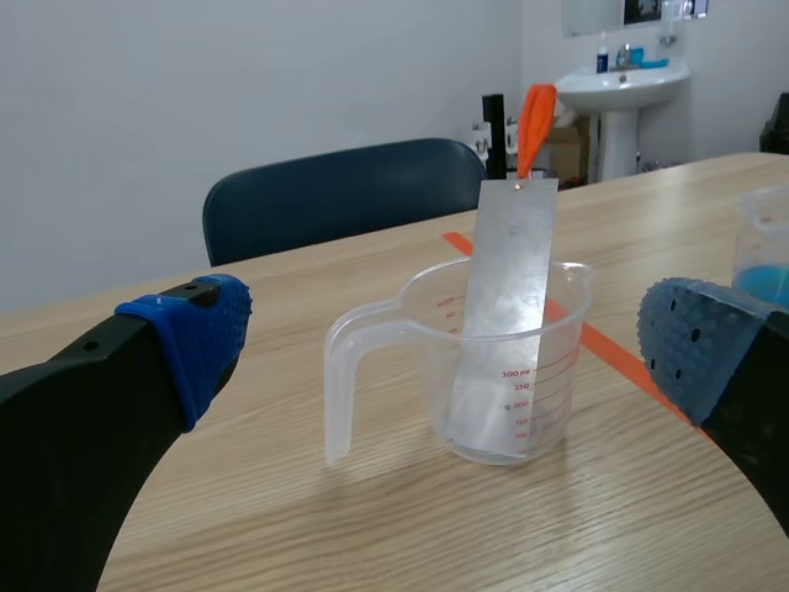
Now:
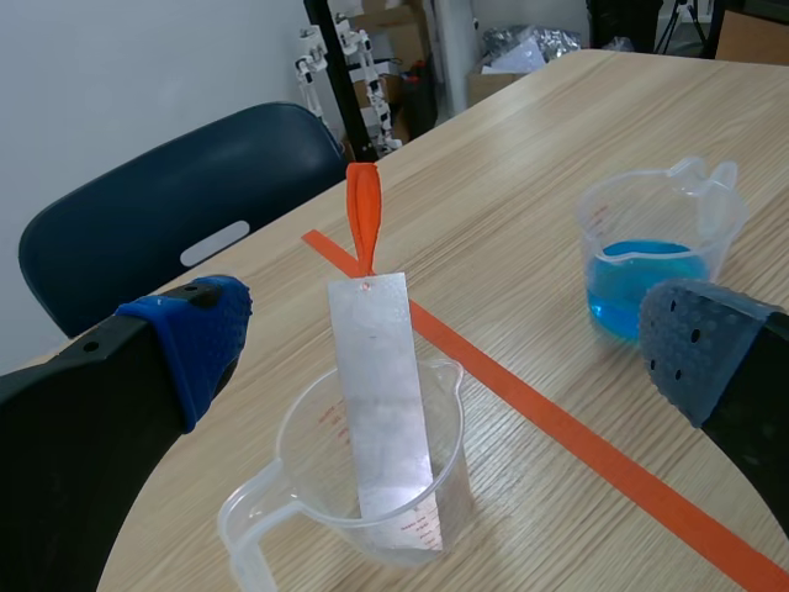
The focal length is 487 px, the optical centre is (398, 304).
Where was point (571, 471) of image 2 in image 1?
[686, 438]
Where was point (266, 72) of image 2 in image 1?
hidden
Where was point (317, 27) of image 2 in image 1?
[488, 124]
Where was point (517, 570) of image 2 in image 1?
[605, 500]
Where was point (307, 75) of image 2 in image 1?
hidden
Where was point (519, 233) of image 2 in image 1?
[660, 262]
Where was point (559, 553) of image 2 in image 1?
[658, 498]
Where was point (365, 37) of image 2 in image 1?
hidden
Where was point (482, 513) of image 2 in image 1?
[573, 449]
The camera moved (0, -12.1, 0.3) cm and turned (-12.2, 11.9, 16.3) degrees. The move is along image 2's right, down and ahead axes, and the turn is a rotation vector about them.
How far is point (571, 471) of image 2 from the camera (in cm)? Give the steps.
Match in image 1: (686, 438)
Lens distortion: small
With the camera's turn undone = (686, 438) rotated by (12.2, -11.9, -16.3) degrees = (569, 262)
Shift in y = 262 - 471 = -209 px
Pixels from centre = 262 - 304 = -42 px
Depth = (focal length * move down - pixels from centre * move ahead) / shift = (487 * (-12.1) - (-42) * 0.3) / (-209) = (-5892.7 - (-12.6)) / (-209) = -5880.1 / (-209) = 28.1 cm
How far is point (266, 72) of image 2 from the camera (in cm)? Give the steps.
Match in image 1: hidden, so can't triangulate
Depth by eye: about 160.4 cm
